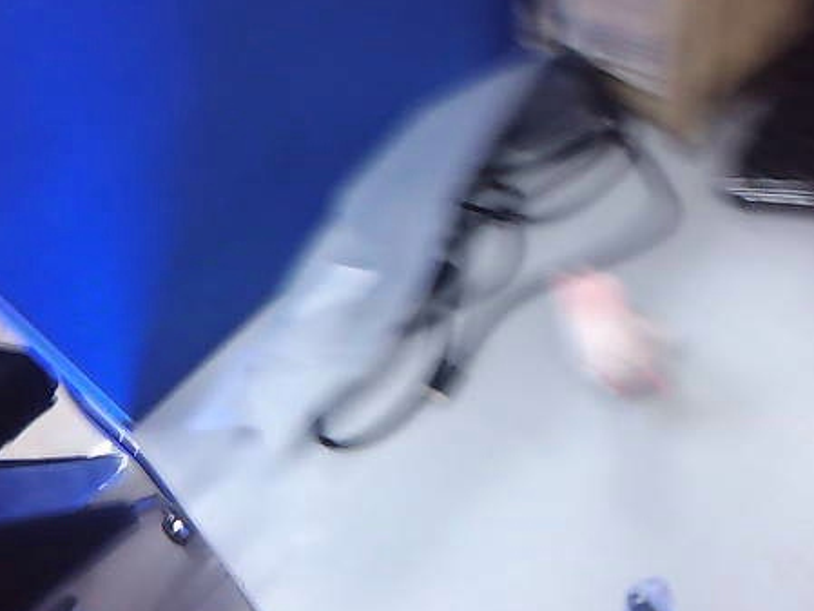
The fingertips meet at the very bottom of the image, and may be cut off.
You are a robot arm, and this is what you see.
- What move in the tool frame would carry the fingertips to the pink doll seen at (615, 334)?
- 7.6 centimetres right / 10.3 centimetres down / 20.2 centimetres forward.
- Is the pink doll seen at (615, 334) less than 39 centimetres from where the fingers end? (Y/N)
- Y.
